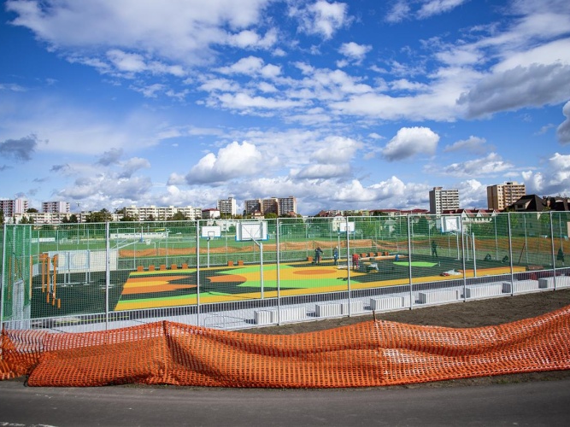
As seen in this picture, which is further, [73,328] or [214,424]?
[73,328]

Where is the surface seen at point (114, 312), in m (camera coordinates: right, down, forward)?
(-5.18, 3.00, 13.01)

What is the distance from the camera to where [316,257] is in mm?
27281

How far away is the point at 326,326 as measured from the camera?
43.2 feet

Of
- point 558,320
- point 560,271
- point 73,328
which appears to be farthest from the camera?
point 560,271

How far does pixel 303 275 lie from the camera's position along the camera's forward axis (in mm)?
25847

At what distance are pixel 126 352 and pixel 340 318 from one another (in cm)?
768

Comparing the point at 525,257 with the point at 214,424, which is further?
the point at 525,257

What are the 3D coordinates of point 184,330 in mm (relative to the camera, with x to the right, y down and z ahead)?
(-2099, 2459, 8888)

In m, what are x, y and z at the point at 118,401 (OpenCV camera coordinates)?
(-2.98, 3.39, 7.68)

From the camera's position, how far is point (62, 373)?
8.72m

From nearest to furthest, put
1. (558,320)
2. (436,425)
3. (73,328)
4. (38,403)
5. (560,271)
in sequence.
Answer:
(436,425) < (38,403) < (558,320) < (73,328) < (560,271)

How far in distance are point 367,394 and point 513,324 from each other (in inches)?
155

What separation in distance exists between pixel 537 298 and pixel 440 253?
25.9 feet

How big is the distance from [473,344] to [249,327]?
690 centimetres

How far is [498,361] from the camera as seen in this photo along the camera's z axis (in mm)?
8592

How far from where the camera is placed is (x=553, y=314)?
914 cm

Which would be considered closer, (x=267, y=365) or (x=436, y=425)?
(x=436, y=425)

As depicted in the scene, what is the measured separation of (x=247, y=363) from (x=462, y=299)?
1168cm

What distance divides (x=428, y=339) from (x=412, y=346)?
15.6 inches

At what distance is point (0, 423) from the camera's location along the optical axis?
22.5 feet

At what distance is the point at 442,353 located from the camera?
28.2 ft

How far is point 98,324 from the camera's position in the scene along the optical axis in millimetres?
13113
